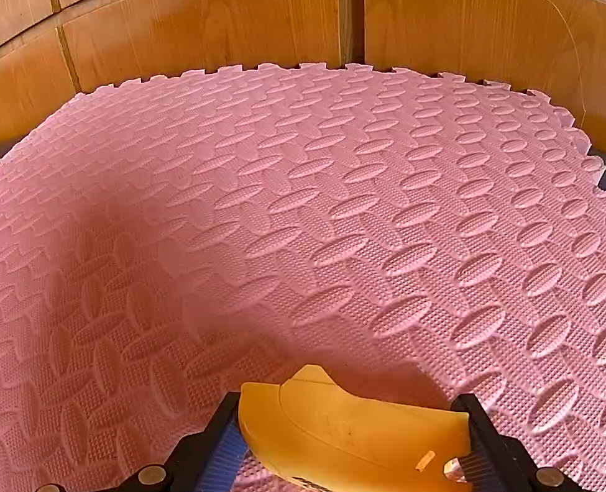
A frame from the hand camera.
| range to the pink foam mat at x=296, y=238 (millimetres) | 179 |
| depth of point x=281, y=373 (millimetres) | 130 |
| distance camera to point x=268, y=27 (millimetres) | 350 |
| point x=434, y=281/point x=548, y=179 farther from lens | point x=548, y=179 |
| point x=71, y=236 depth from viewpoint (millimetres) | 203 |
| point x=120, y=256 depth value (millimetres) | 184 |
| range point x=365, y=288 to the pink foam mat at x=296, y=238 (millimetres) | 43 |
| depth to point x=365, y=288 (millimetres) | 153 |
